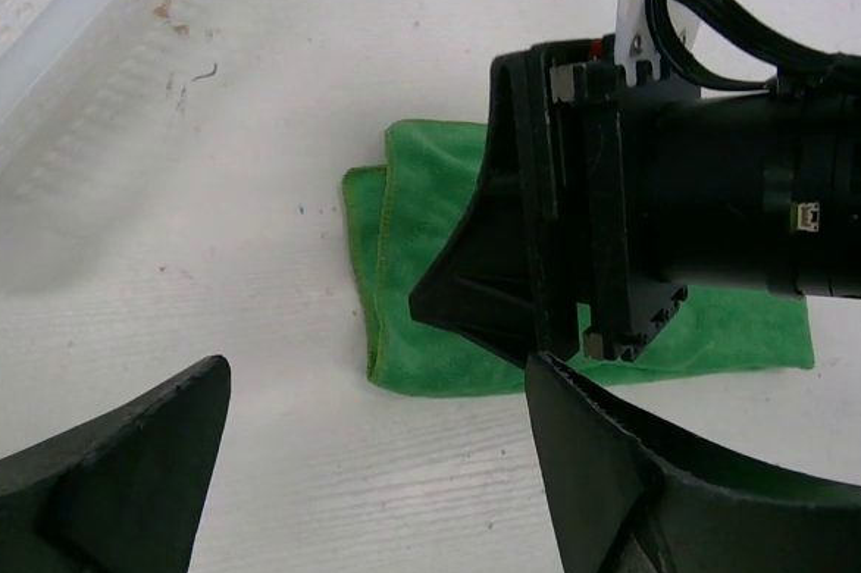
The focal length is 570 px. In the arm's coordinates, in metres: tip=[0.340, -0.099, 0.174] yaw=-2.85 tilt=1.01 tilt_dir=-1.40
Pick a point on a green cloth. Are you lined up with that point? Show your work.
Green cloth: at (406, 206)
Where the gripper would land if lowered vertically: (328, 359)
Gap right in the image ≈ 0.037 m
Gap up in the image ≈ 0.080 m
Image right, in the arm's axes = (cos(yaw), sin(yaw)) = (cos(-2.85), sin(-2.85)) = (-0.958, -0.287)
Image up, in the arm's axes = (-sin(yaw), cos(yaw)) = (0.287, -0.958)
Move = gap right × image right + gap up × image up = 0.037 × (-0.958, -0.287) + 0.080 × (0.287, -0.958) = (-0.012, -0.087) m
Target = tip + move = (0.340, -0.099) + (-0.012, -0.087) = (0.328, -0.186) m
Distance to move = √((-0.012)² + (-0.087)²) = 0.088 m
Lined up (within 0.02 m)? 0.088 ≥ 0.02, so no
